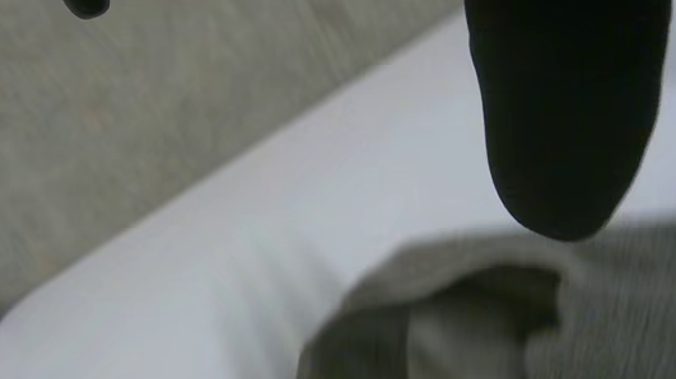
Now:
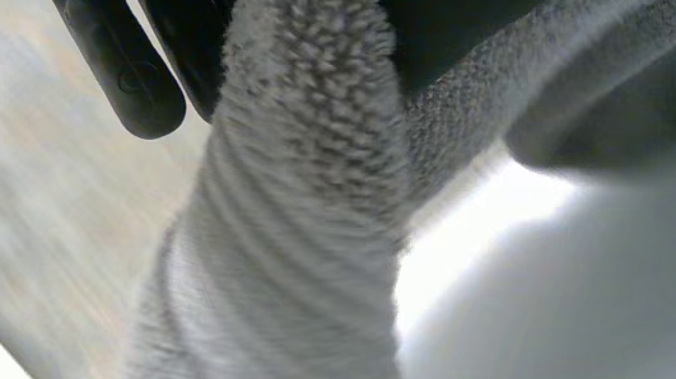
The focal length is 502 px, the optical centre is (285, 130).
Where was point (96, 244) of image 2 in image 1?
out of view
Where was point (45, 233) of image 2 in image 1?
out of view
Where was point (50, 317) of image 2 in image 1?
out of view
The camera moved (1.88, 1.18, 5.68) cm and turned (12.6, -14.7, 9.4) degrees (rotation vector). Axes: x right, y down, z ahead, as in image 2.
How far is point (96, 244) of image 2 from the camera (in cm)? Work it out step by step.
In image 1: out of view, so can't triangulate
Estimated depth ≈ 59.1 cm
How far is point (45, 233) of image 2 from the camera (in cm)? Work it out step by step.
In image 1: out of view, so can't triangulate
Estimated depth ≈ 58.7 cm
